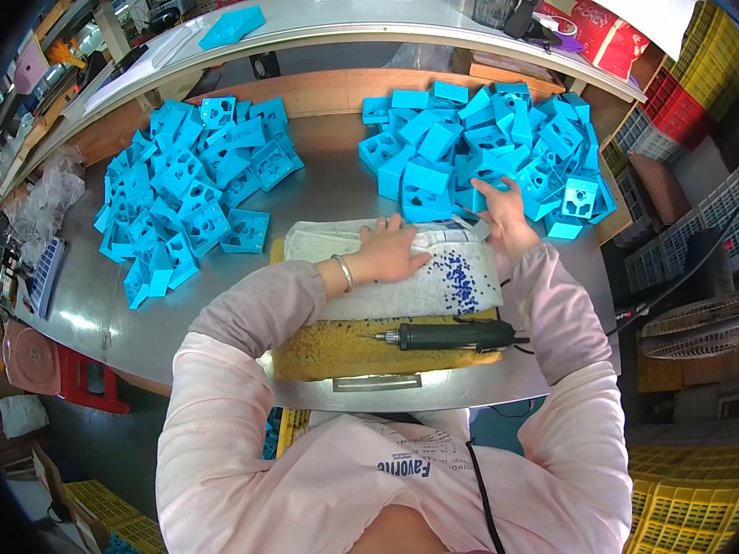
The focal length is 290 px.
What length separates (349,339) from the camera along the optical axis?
1.467ft

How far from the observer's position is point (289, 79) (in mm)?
538

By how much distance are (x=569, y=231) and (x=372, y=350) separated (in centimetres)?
47.6

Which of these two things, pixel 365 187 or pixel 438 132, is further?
pixel 365 187

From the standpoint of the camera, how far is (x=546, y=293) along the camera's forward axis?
0.983 feet

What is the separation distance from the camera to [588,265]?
49.6 centimetres

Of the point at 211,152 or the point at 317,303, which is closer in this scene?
the point at 317,303

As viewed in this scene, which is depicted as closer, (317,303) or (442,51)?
(317,303)

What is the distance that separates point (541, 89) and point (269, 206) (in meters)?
0.71

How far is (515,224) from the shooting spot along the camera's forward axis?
0.36 m

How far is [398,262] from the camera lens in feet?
1.37

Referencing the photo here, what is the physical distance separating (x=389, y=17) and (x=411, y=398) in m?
0.60

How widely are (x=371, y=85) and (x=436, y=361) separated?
2.016 feet

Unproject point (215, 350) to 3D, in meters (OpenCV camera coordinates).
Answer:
(-0.155, 0.074, 0.248)

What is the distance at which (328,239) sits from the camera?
47.7 centimetres

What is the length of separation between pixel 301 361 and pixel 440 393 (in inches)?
9.12

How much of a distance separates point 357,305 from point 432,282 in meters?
0.12

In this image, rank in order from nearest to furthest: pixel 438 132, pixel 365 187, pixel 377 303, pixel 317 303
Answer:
1. pixel 317 303
2. pixel 377 303
3. pixel 438 132
4. pixel 365 187

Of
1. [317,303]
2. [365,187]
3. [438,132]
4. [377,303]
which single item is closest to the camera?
[317,303]

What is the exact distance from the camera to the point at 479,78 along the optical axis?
505 mm

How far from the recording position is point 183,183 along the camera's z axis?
0.48 m

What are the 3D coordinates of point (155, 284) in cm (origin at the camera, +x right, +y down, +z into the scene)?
(-43.4, 1.8, 45.5)

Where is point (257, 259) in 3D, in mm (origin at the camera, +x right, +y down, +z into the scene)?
(-218, -33, 523)
